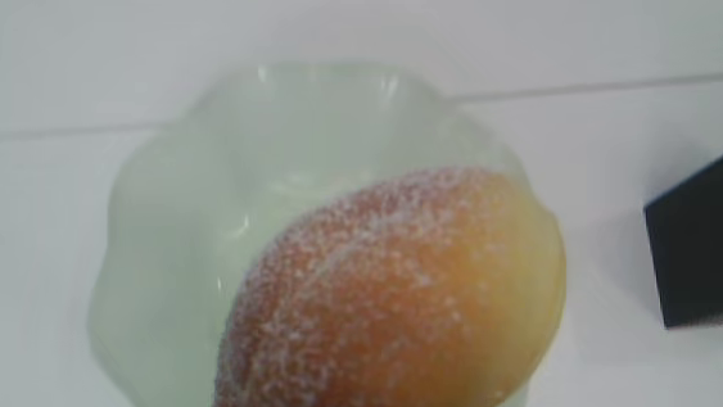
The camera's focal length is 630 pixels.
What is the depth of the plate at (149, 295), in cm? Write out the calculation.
Actual span ≈ 20.8 cm
Edge pixels: (106, 371), (425, 82)
Span in pixels = √((425 - 106)² + (371 - 82)²) = 430 px
Depth = focal length · actual span / span in pixels = 630 · 20.8 / 430 = 30.5 cm
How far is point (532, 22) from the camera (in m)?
0.389
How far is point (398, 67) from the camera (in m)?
0.379
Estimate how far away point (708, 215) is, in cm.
31.4
